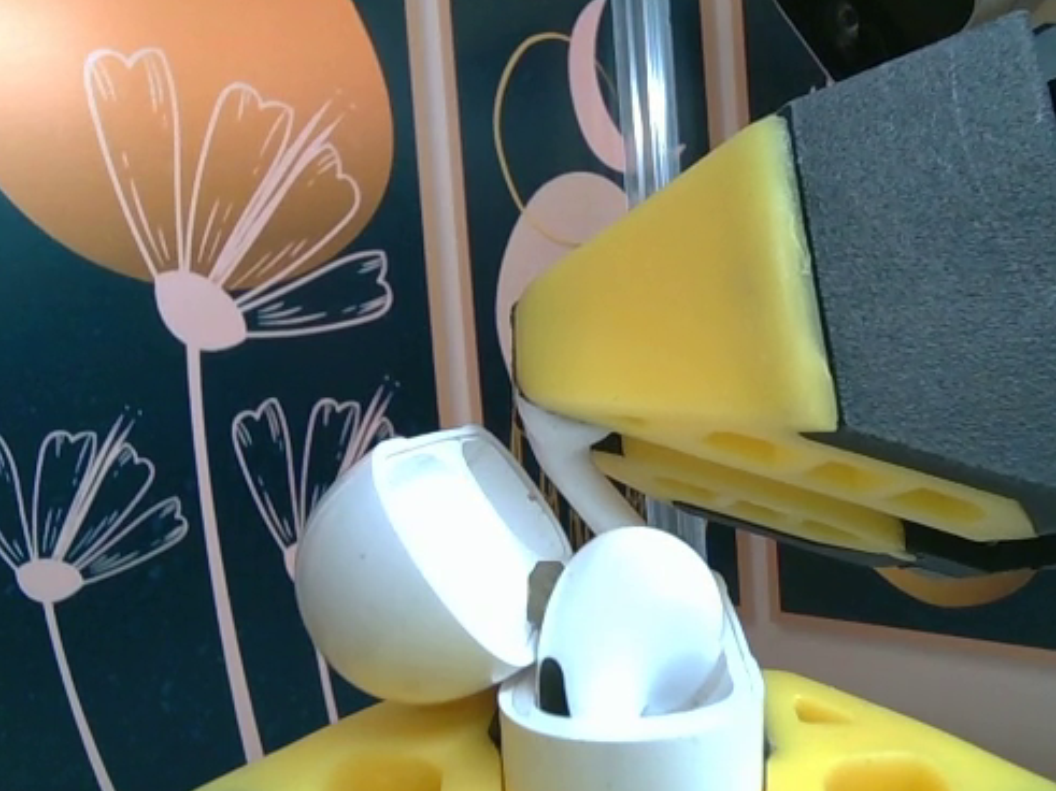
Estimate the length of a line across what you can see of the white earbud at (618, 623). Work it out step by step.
Real size: about 1.5 cm
Endpoints: (544, 615), (724, 635)
Size in pixels = sqrt((724 - 544)^2 + (635 - 615)^2) = 181 px
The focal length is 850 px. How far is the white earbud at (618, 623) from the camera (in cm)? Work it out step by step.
Distance = focal length * real size / size in pixels = 850 * 1.5 / 181 = 7.0 cm
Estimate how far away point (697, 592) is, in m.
0.070
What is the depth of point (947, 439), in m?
0.084
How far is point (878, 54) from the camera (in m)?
0.151
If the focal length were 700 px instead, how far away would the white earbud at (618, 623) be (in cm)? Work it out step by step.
Distance = focal length * real size / size in pixels = 700 * 1.5 / 181 = 5.8 cm
